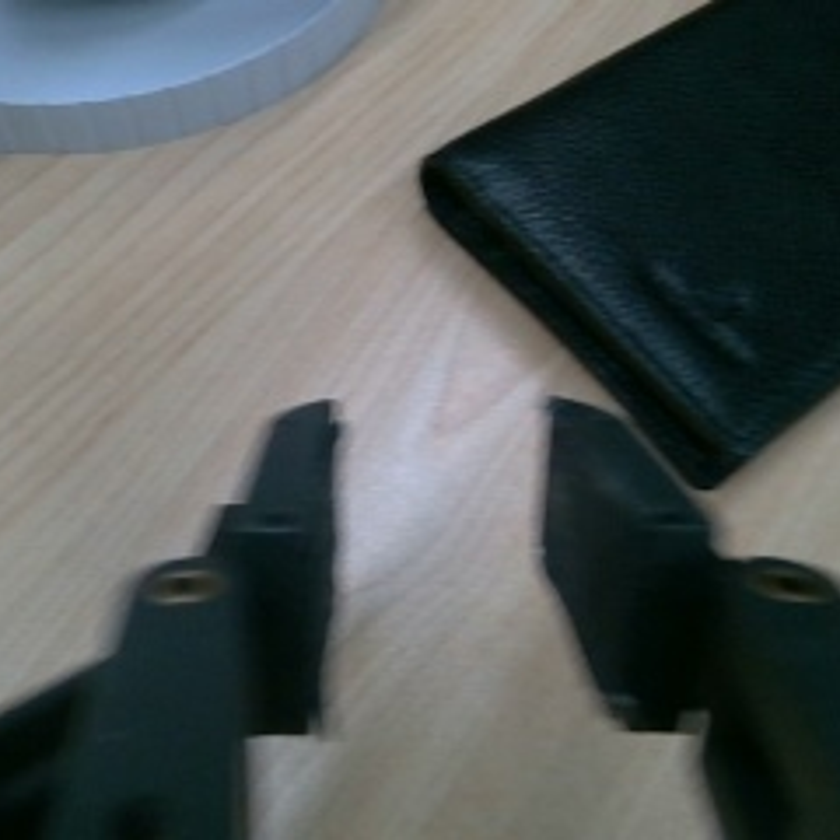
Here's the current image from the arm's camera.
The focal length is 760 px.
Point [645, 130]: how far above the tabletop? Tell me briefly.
Its height is 1.7 cm.
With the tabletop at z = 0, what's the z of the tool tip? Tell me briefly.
The drop is 3.6 cm.
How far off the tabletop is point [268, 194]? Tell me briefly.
Its height is 0.0 cm.
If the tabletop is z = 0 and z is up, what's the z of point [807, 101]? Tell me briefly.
Its height is 1.6 cm.
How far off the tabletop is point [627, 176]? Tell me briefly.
Its height is 1.7 cm.
